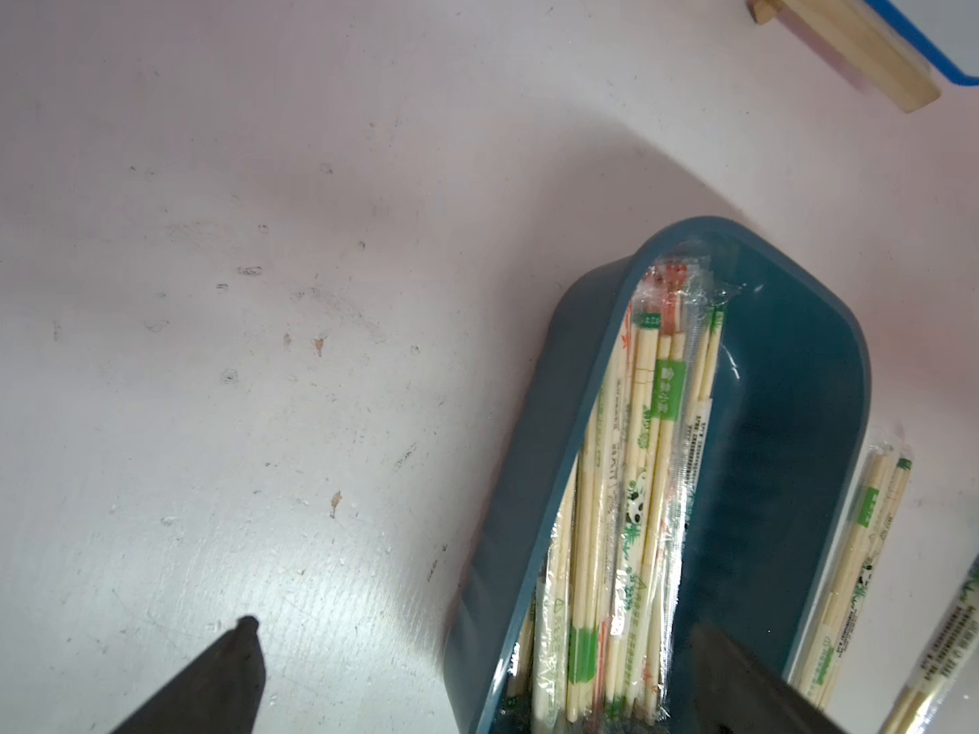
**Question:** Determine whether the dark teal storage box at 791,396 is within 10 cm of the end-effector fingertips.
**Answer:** No.

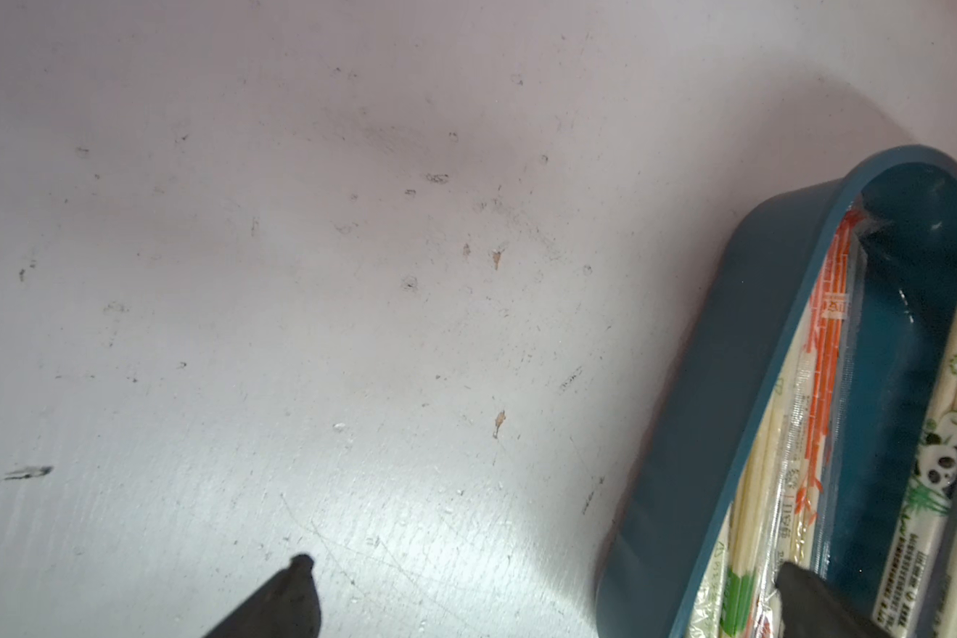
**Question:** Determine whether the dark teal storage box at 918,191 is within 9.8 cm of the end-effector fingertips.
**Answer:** No.

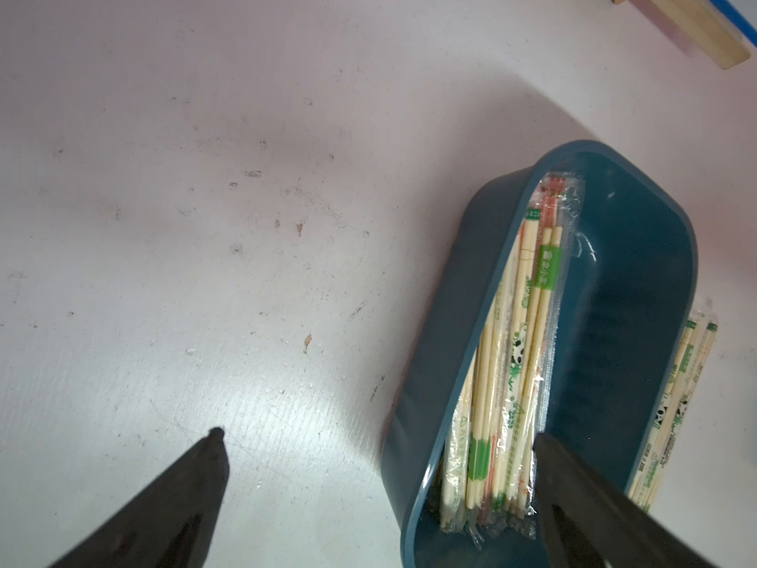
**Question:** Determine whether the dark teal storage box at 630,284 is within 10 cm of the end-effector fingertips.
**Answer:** No.

